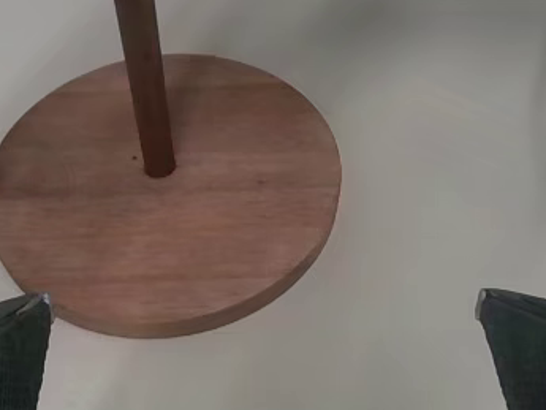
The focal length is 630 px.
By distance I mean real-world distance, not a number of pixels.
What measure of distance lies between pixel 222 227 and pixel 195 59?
0.096 metres

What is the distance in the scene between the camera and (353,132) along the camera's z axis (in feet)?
0.887

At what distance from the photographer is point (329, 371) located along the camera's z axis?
20.1 cm

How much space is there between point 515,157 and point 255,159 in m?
0.104

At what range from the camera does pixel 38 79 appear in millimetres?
298

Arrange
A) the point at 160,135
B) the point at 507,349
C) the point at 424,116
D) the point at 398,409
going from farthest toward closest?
1. the point at 424,116
2. the point at 160,135
3. the point at 398,409
4. the point at 507,349

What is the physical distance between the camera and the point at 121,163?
0.244 meters

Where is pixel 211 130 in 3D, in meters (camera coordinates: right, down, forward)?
(-0.025, -0.030, 0.256)

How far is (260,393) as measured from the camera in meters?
0.197

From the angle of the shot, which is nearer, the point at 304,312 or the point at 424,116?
the point at 304,312

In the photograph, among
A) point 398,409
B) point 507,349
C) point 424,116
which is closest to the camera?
point 507,349

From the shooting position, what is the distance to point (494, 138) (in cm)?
26.7

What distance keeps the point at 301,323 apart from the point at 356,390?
30mm

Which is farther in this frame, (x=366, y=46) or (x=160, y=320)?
(x=366, y=46)

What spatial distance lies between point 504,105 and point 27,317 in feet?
0.792

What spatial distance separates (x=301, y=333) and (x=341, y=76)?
13.2cm

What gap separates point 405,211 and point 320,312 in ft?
0.183

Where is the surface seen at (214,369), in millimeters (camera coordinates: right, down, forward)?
(-19, 54, 202)

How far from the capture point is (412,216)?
0.795 feet

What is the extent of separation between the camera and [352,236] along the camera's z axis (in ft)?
0.774

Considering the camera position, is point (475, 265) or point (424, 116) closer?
point (475, 265)

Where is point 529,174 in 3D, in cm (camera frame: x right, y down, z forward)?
(10.0, -1.1, 25.5)

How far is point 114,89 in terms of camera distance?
27.2 centimetres
